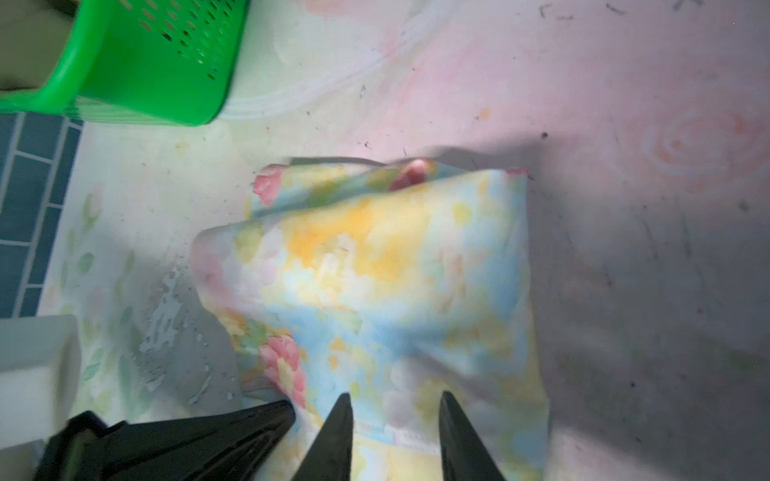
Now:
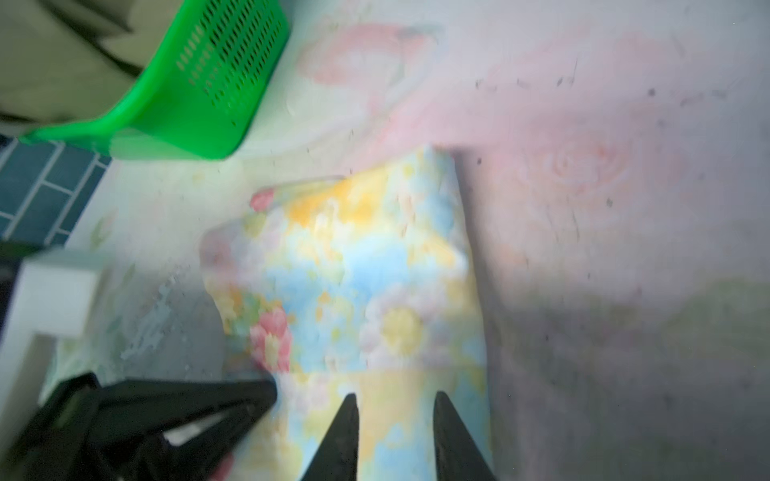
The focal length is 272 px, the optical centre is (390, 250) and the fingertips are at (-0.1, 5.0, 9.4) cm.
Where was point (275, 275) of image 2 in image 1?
[275, 311]
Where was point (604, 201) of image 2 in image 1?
[736, 204]
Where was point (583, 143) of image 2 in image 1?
[708, 110]
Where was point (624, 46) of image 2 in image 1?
out of view
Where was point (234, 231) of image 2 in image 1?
[225, 247]
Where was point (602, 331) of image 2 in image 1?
[712, 384]
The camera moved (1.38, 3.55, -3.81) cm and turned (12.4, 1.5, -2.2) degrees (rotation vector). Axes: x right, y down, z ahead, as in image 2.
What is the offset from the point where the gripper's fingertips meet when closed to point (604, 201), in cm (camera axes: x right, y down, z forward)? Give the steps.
Match in image 1: (736, 204)
Lens distortion: small
Without the rotation = (736, 204) rotated by (-12.4, -1.5, 2.2) degrees = (716, 276)
Disparity in x = 716 - 604 = 112 px
Pixels from centre = 716 - 390 = 326 px
Depth = (focal length * move right - pixels from centre * move ahead) / disparity = (272 * 1.38 - 326 * (-3.81)) / 112 = (375.36 - (-1242.06)) / 112 = 1617.42 / 112 = 14.4 cm
Right of the camera = (x - centre x) * depth / focal length = (604 - 390) * 14.4 / 272 = 11.3 cm
Down from the camera = (y - centre y) * depth / focal length = (201 - 250) * 14.4 / 272 = -2.6 cm
From the fingertips = (right, down, depth) - fingertips = (11.3, -2.6, 14.4) - (-0.1, 5.0, 9.4) = (11.4, -7.6, 5.0) cm
Between the fingers? no
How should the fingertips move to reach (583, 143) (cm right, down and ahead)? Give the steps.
Match in image 1: (708, 110)
Lens distortion: small
Without the rotation = (708, 110) rotated by (-12.4, -1.5, 2.2) degrees = (673, 191)
Disparity in x = 673 - 583 = 90 px
Pixels from centre = 673 - 390 = 283 px
Depth = (focal length * move right - pixels from centre * move ahead) / disparity = (272 * 1.38 - 283 * (-3.81)) / 90 = (375.36 - (-1078.23)) / 90 = 1453.59 / 90 = 16.2 cm
Right of the camera ~ 11.4 cm
Down from the camera ~ -6.0 cm
From the fingertips = (right, down, depth) - fingertips = (11.4, -6.0, 16.2) - (-0.1, 5.0, 9.4) = (11.5, -11.0, 6.8) cm
Between the fingers? no
